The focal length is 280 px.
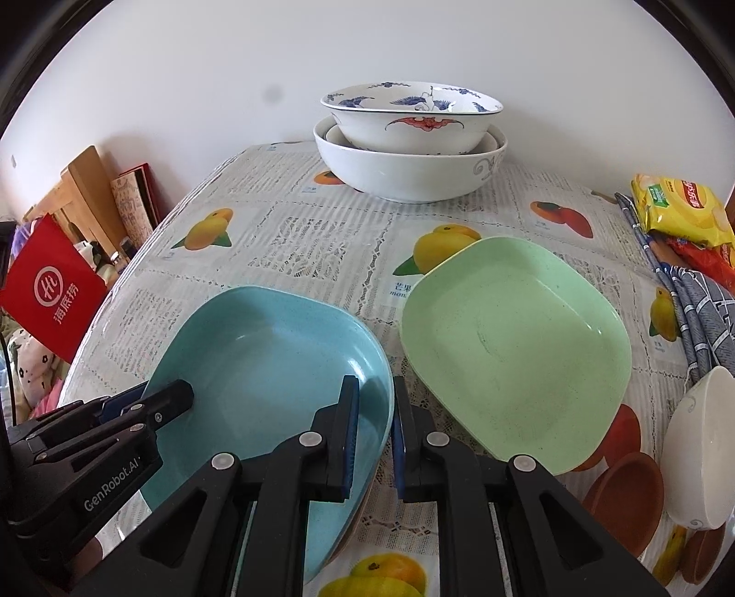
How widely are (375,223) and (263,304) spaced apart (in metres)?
0.131

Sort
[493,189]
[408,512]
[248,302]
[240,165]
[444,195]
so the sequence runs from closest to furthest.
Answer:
[408,512] < [248,302] < [444,195] < [493,189] < [240,165]

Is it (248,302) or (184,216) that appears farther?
(184,216)

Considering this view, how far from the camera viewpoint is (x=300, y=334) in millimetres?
157

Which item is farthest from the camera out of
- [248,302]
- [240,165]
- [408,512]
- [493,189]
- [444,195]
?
[240,165]

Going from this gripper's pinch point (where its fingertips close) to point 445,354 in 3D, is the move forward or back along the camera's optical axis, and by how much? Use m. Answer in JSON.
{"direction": "forward", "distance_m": 0.042}

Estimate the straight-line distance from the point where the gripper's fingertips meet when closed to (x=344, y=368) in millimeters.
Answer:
23

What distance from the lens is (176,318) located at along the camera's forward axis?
0.195 m

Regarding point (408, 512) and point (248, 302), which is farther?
point (248, 302)

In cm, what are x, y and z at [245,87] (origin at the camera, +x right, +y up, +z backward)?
(-20.4, 36.3, -31.0)

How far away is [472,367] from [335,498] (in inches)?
4.93

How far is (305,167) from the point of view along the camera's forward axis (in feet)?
1.053

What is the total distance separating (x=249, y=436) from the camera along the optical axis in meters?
0.135

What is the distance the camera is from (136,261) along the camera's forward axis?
0.246 m

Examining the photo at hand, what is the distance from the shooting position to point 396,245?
0.220m

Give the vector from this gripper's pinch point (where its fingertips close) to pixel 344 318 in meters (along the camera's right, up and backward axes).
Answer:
(-0.015, 0.034, -0.010)

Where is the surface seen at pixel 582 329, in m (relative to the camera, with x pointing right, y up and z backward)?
(0.161, -0.013, -0.174)

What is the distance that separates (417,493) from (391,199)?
24.3 centimetres

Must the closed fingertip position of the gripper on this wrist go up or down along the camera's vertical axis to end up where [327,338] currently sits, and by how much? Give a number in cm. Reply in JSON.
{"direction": "up", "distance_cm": 2.3}

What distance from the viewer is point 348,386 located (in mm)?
108

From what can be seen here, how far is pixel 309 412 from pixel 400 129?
8.24 inches

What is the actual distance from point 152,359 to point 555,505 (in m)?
0.255

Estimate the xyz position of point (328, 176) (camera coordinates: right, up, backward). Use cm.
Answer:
(-5.3, 16.2, -30.3)

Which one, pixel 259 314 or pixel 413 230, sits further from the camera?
pixel 413 230

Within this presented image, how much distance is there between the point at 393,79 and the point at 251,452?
16.96 inches

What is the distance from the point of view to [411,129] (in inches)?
7.35

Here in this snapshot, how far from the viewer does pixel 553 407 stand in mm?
145
